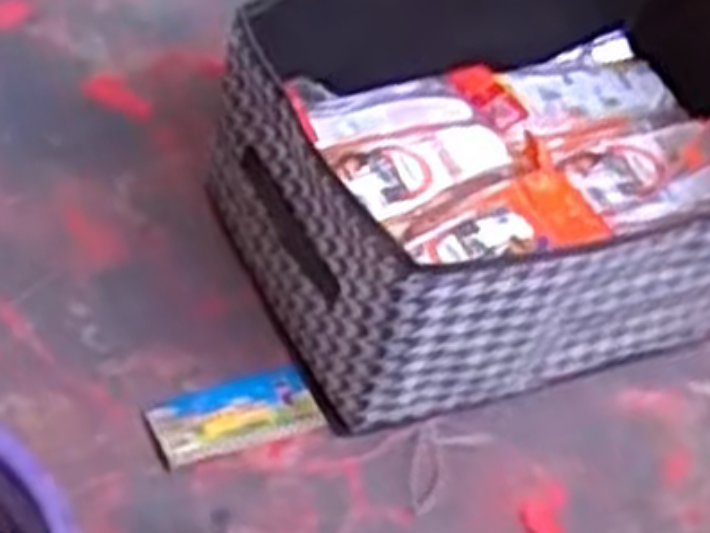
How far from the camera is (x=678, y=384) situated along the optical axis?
111.1 centimetres

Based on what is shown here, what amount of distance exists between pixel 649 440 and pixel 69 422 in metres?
0.424

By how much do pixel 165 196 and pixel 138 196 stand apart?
0.023 metres

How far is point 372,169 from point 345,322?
18.8 centimetres

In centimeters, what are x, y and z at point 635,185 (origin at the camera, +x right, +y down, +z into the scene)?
(22.2, -6.6, 118.2)

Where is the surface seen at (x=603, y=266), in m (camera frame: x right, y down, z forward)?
(0.159, -0.001, 0.952)

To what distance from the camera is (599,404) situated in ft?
3.580

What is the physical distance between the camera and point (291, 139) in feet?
3.337

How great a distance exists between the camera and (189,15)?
1.354 metres

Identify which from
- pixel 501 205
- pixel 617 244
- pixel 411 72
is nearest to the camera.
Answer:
pixel 617 244

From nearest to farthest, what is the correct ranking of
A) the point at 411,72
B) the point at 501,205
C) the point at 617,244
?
the point at 617,244 → the point at 501,205 → the point at 411,72

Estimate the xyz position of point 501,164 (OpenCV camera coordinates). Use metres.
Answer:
(0.114, -0.082, 1.153)

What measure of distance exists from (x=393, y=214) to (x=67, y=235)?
0.267 m

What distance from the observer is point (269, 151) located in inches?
41.13

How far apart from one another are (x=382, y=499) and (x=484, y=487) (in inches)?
3.06

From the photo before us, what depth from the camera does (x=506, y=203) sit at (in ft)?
3.629

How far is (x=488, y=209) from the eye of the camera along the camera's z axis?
1.106m

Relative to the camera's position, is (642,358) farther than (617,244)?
Yes

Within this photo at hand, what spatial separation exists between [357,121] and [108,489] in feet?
1.235

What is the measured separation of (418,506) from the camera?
99.4cm

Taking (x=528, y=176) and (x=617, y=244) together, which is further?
(x=528, y=176)

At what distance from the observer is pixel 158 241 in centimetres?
114.6

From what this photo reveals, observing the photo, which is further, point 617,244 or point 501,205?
point 501,205
